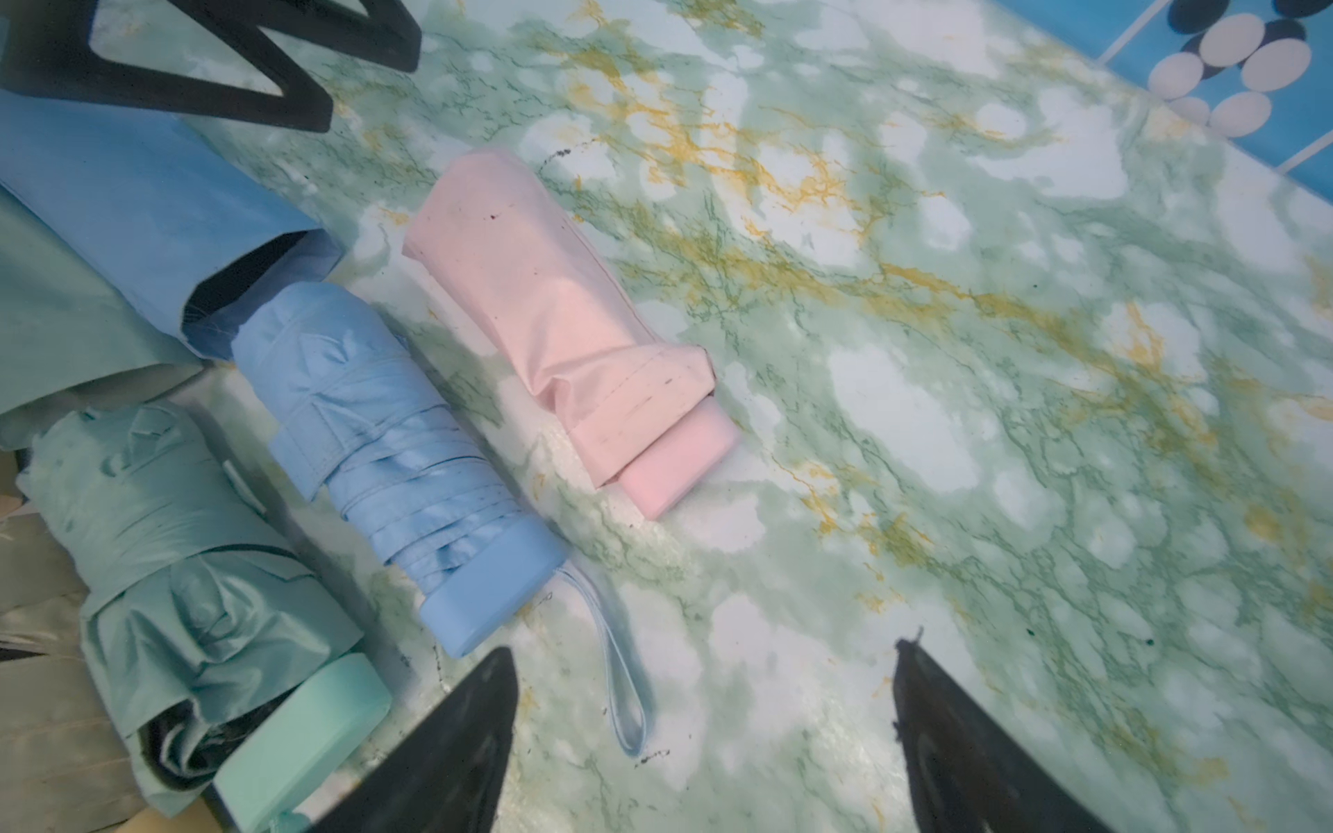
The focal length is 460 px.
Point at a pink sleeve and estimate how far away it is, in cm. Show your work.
Pixel: (497, 241)
Opposite edges: (447, 171), (698, 477)
Size in the image = √((698 - 447)² + (477 - 171)²) = 396 px
Real size ≈ 17.4 cm
Distance from the camera = focal length × real size / size in the image = 460 × 17.4 / 396 = 20.2 cm
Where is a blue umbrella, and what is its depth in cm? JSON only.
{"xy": [372, 438], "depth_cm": 18.5}
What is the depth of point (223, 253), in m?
0.21
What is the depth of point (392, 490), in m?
0.18
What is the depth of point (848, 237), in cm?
25.5
